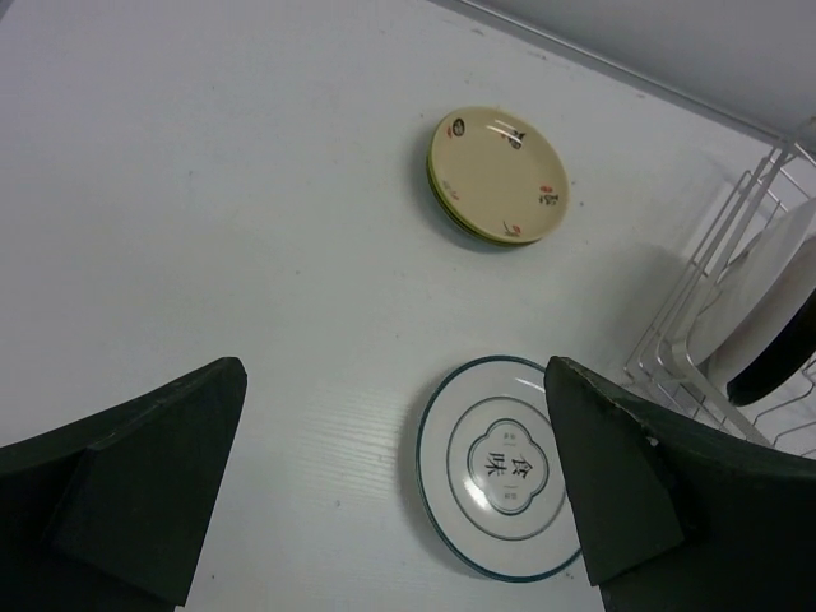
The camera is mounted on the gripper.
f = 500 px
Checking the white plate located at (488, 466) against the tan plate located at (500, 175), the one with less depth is the white plate.
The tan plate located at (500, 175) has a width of 14.6 cm.
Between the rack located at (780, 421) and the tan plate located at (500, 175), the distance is 40.4 cm.
